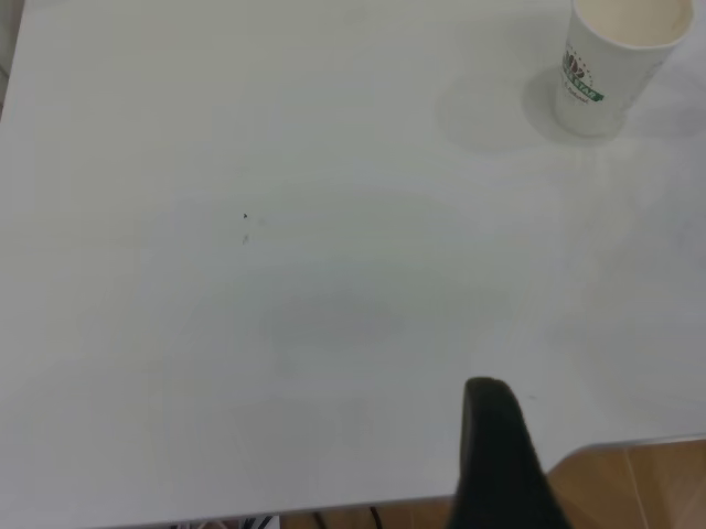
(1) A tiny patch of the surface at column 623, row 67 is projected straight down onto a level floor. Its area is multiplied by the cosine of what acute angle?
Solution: 81 deg.
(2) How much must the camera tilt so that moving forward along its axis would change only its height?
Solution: 26 deg.
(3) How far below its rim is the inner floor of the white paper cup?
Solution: 0.107 m.
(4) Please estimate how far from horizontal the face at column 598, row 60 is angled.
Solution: 83 deg.
